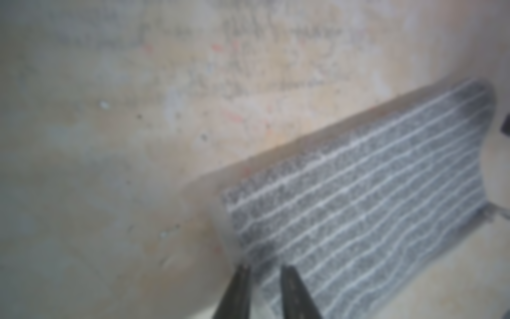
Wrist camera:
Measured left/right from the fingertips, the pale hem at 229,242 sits 0.7 in left.
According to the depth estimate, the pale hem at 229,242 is 4.0 in from the camera.
